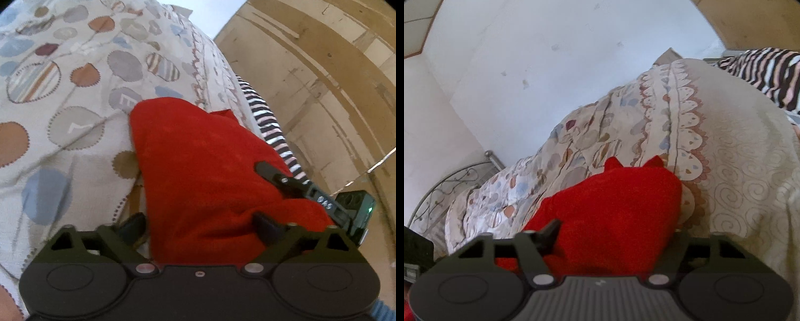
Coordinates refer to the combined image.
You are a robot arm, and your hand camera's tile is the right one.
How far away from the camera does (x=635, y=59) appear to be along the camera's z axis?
1.187 meters

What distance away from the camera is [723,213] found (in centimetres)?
12.0

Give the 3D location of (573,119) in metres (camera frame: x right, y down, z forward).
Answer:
(-0.099, -0.144, 0.673)

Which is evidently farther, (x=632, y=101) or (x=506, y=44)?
(x=506, y=44)

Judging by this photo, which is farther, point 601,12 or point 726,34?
point 601,12

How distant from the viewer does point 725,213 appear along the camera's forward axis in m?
0.118

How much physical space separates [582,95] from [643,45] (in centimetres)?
57.7

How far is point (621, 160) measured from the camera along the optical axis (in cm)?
34.5

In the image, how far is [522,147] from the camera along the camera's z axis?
180.8 cm

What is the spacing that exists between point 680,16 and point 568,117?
3.407 feet

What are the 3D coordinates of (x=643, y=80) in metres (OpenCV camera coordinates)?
(0.120, -0.234, 0.533)

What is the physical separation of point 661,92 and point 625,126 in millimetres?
115

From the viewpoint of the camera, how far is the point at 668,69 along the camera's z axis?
49.0cm

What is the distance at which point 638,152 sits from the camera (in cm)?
32.8

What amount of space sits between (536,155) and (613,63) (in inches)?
36.15

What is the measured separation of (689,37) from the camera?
3.298 feet

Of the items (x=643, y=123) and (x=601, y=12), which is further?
(x=601, y=12)
